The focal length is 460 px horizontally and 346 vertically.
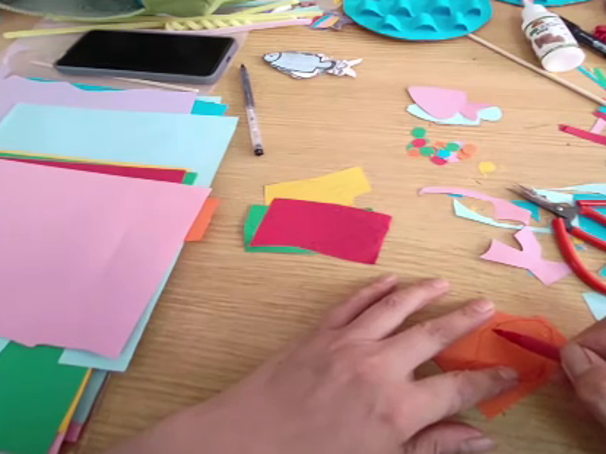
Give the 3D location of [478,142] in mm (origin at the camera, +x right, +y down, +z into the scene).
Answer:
(135, -85, 335)

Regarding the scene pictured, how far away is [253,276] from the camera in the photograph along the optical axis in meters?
0.322

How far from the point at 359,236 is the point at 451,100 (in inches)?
6.78

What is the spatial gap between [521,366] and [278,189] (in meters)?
0.204

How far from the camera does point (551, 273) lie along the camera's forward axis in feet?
0.958

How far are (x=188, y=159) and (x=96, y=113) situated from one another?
0.375 feet

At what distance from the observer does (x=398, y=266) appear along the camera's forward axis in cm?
30.8

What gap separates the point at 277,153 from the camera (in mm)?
357

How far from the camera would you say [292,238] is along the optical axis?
32.6cm

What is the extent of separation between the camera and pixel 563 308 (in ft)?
0.938

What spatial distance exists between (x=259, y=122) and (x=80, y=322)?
0.712ft

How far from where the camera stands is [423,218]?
1.039ft

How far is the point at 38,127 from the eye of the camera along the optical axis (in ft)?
1.282

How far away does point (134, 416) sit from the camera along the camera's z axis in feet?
0.992

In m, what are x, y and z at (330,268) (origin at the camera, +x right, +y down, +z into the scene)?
(0.019, 0.033, 0.314)

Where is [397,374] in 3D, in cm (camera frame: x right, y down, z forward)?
(4.5, 8.6, 23.7)

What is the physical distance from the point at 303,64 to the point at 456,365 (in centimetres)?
32.5
